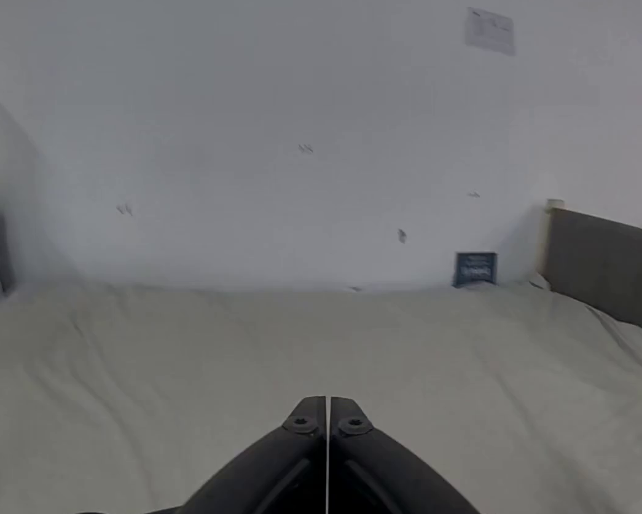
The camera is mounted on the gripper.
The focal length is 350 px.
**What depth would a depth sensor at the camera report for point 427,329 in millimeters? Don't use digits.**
Eight hundred sixty-eight millimetres

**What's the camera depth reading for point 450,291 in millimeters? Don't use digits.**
One thousand one hundred forty-seven millimetres

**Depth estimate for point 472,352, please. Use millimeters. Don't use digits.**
Seven hundred forty-two millimetres

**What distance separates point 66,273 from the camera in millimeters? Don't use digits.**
One thousand one hundred forty-seven millimetres

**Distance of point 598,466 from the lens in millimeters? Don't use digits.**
Three hundred sixty-four millimetres

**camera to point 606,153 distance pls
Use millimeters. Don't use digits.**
One thousand one hundred seventy millimetres

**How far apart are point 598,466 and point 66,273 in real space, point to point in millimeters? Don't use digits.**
One thousand six hundred forty-five millimetres

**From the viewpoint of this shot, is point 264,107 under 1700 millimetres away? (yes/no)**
Yes

